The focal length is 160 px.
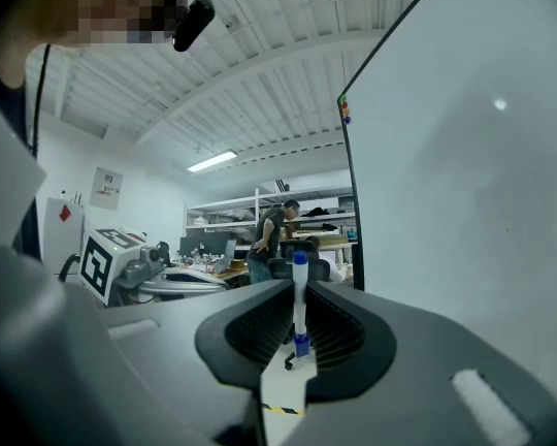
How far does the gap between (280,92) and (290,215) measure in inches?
61.57

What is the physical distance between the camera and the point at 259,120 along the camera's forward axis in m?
2.076

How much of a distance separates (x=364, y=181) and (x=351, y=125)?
211 mm

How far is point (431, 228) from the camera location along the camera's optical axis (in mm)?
219

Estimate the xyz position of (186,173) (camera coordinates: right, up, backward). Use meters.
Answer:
(-2.232, 1.114, -3.381)

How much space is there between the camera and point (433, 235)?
0.215 m

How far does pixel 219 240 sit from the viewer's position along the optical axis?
8.147ft

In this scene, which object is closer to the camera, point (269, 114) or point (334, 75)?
point (334, 75)

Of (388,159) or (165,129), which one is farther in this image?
(165,129)

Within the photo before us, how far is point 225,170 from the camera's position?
376.4 centimetres

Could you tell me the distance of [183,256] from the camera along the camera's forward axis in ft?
9.632

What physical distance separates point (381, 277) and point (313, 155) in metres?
2.941

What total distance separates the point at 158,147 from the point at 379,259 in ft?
12.183

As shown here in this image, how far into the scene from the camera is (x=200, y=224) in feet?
10.864

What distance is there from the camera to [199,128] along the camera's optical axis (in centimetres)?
214.6

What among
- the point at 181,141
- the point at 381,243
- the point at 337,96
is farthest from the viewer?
the point at 181,141

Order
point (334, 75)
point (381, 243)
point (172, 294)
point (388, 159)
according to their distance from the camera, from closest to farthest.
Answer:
point (172, 294) → point (388, 159) → point (381, 243) → point (334, 75)

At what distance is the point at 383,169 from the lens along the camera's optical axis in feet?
1.079

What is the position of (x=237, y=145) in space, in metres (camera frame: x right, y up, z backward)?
(-0.812, 1.469, -2.737)

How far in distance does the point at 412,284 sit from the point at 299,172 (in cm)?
306.1

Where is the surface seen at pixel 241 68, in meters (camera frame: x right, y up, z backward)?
(-0.410, 1.470, -1.085)

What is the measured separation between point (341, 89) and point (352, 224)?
195.8cm
